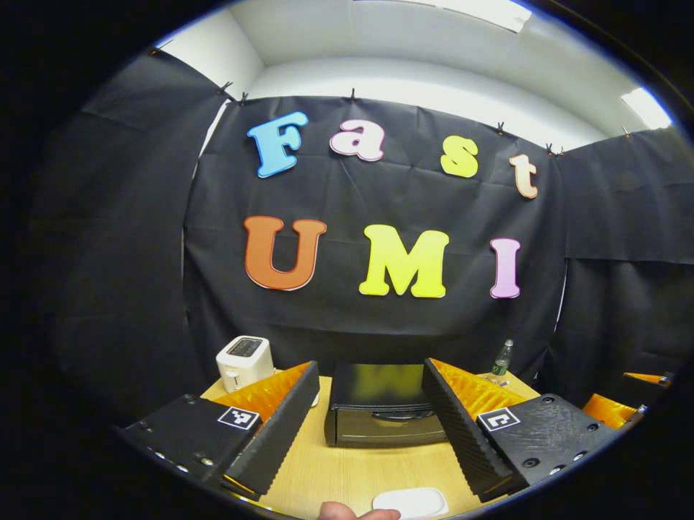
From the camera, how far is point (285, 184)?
87 cm
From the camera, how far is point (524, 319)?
82 cm
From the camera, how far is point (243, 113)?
83 cm
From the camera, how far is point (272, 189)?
87 cm
